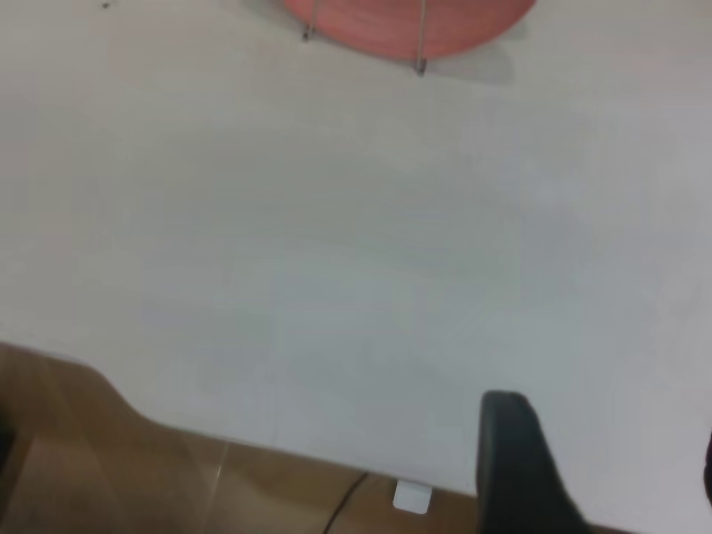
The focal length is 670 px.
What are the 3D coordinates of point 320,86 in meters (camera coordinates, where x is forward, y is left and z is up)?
(0.469, 0.020, 0.129)

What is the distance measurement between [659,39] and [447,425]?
12.95 inches

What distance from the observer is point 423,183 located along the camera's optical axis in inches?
17.82

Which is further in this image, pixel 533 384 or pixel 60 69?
pixel 60 69

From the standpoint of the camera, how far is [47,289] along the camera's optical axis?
41.1 centimetres

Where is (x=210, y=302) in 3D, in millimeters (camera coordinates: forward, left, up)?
(416, 86, -18)

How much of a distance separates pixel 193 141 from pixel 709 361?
359 millimetres

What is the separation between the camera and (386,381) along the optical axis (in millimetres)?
409

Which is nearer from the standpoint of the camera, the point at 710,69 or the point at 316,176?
the point at 316,176

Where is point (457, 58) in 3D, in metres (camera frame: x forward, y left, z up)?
(0.485, -0.077, 0.153)

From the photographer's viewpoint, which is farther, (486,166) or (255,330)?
(486,166)

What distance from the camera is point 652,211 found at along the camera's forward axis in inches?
18.08

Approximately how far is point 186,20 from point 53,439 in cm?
86.6

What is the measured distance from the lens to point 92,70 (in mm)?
459

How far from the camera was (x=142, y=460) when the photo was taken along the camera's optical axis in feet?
3.67

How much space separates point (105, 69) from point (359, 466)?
1.016 feet

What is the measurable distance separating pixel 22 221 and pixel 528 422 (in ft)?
1.29

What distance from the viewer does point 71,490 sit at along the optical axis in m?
1.10

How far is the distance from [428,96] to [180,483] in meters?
0.85

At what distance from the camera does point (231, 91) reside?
1.517 feet

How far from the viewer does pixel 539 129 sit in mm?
472
